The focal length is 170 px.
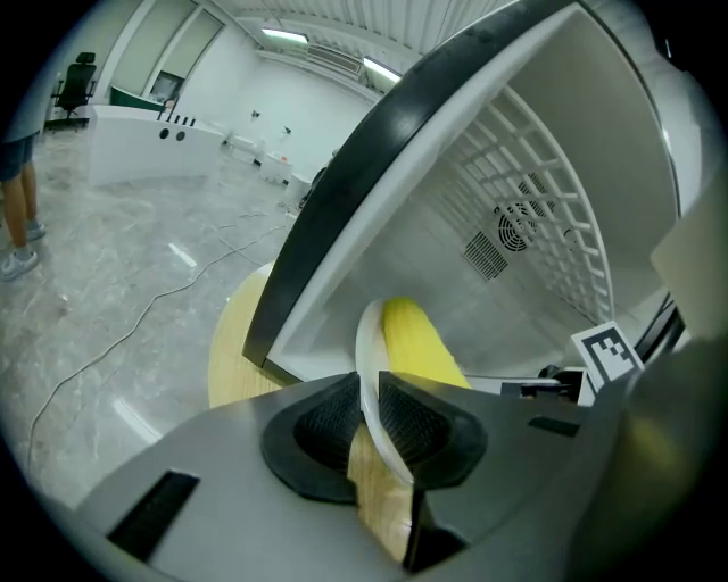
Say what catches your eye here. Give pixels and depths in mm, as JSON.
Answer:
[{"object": "corn", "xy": [420, 339], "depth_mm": 139}]

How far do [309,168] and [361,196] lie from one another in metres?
3.76

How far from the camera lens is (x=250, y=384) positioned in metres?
0.14

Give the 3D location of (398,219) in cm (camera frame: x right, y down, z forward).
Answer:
(5.2, -11.3, 26.1)

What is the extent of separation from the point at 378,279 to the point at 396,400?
23.5cm

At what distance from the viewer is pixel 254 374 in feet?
0.47

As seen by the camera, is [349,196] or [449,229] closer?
[349,196]

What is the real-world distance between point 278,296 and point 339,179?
70mm

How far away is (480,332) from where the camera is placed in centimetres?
32.5

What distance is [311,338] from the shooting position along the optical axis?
15.1 cm

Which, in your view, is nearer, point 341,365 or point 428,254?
point 341,365

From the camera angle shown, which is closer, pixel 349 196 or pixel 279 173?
pixel 349 196

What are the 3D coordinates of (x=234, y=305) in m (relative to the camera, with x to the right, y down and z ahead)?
(-0.161, 0.018, 0.181)

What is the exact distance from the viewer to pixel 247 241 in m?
1.50

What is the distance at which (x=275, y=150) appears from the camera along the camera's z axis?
265.8cm

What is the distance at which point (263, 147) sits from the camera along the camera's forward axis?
252.3cm

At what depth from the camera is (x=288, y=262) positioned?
84mm

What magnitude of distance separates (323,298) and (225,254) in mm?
1671
